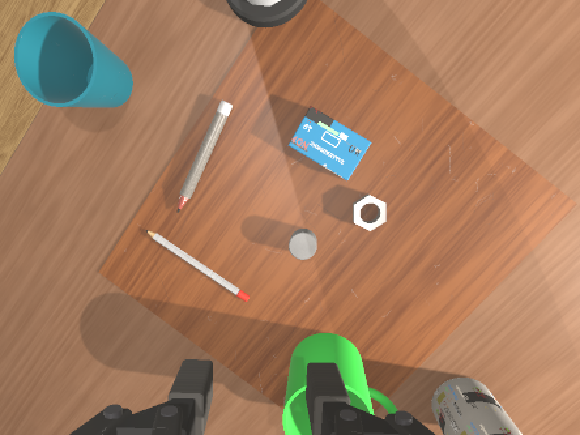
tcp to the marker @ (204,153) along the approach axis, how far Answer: Still 12.1 in.
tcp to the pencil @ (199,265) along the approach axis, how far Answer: Still 12.5 in.
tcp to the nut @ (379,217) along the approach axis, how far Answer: Still 11.1 in.
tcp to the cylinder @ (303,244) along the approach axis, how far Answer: Still 11.1 in.
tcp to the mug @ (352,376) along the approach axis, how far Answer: Still 8.6 in.
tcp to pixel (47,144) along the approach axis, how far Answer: Still 13.6 in.
